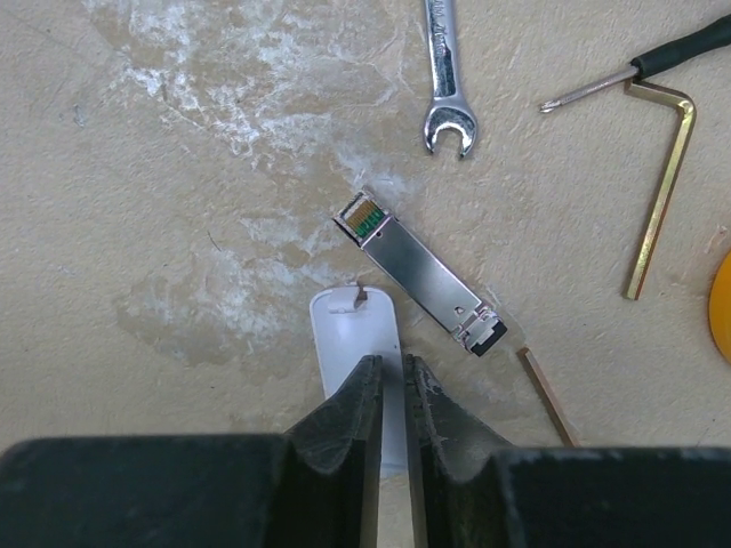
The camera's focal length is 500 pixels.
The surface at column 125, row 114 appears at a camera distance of 14 cm.
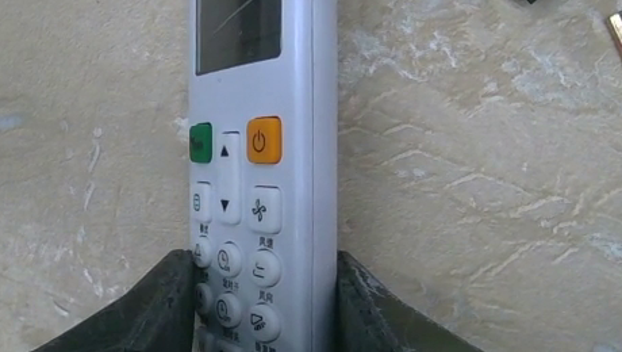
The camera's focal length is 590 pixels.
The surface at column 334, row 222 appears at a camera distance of 12 cm.
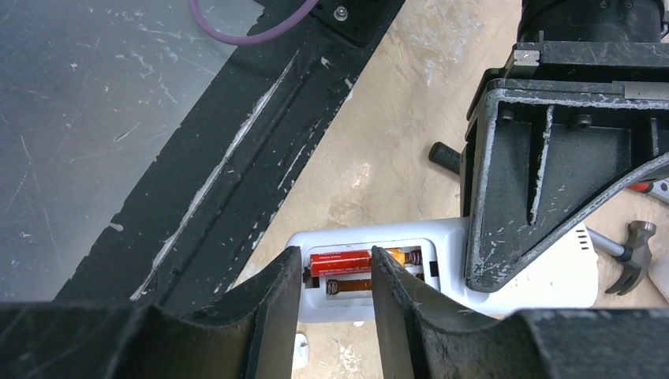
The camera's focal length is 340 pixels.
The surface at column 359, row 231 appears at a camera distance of 16 cm.
